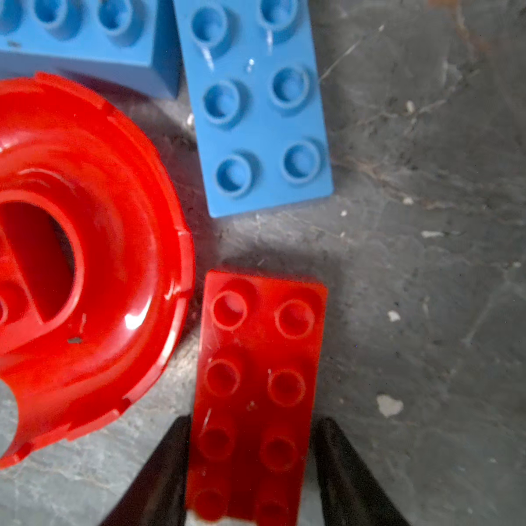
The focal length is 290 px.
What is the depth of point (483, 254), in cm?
8.8
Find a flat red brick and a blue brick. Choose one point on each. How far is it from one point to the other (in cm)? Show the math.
Flat red brick: at (258, 364), depth: about 7.4 cm
Blue brick: at (258, 104), depth: about 7.1 cm
Gap in the image plane: about 6.0 cm
Depth gap = 7.4 - 7.1 = 0.3 cm
Straight-line distance = sqrt(gap in the image plane^2 + depth gap^2) = sqrt(6.0^2 + 0.3^2) = 6.0 cm
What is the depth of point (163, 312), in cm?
8.3
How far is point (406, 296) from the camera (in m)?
0.091
